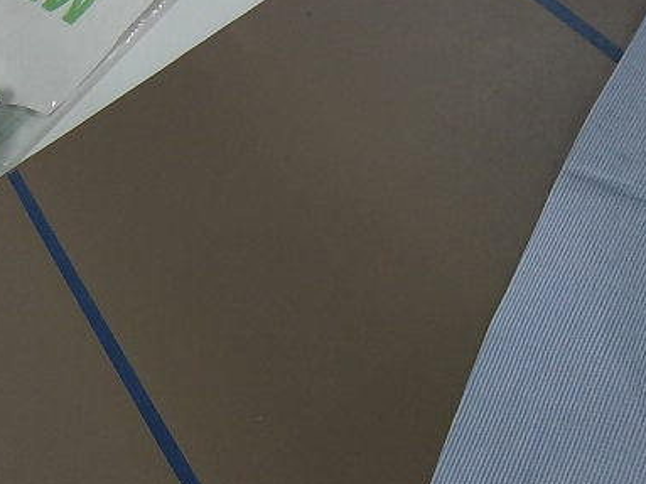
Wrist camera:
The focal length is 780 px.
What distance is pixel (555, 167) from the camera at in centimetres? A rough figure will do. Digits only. 53
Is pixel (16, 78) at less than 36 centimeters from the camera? No.
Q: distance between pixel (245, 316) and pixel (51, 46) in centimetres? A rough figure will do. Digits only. 46
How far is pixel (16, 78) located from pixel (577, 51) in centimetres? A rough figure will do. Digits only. 55
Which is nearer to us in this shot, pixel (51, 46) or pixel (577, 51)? pixel (577, 51)
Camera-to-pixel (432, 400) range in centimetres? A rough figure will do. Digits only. 47
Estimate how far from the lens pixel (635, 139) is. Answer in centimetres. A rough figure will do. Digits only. 53
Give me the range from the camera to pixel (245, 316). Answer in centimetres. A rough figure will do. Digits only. 52
